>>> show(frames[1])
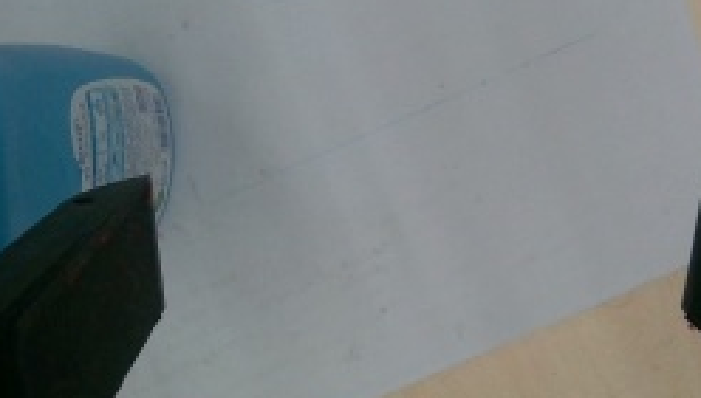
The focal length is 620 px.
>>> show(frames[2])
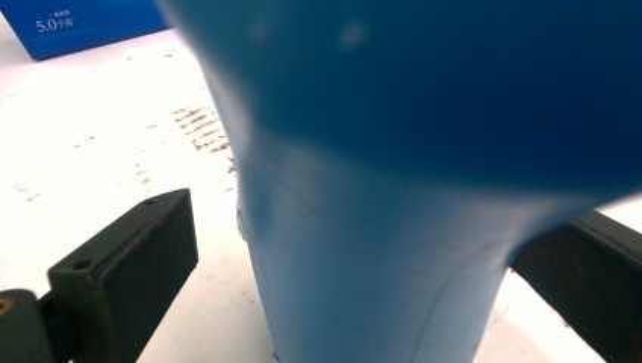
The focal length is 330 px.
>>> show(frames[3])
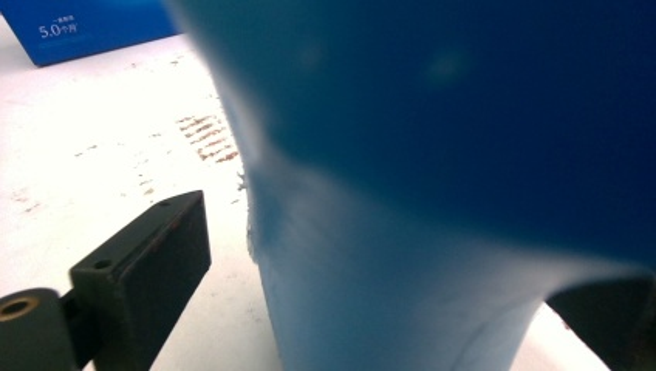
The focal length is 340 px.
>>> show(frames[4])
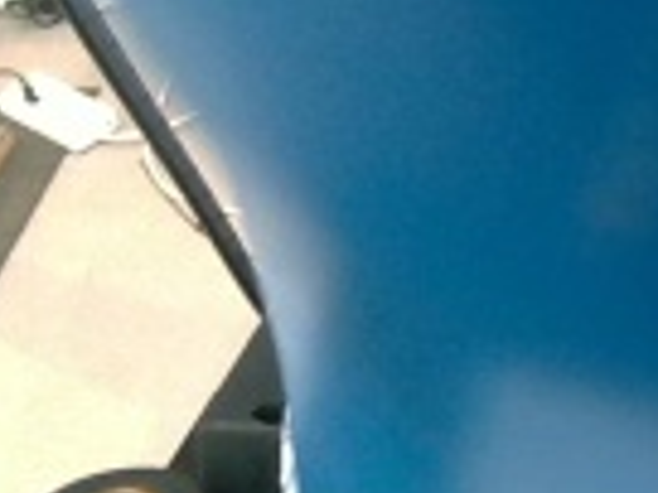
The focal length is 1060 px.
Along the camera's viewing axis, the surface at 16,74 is 1.931 metres out.
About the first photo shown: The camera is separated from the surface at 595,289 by 0.310 metres.
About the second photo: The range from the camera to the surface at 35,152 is 0.240 metres.
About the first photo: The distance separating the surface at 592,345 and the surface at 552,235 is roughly 0.068 metres.
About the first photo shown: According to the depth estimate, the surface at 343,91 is 0.292 metres from the camera.
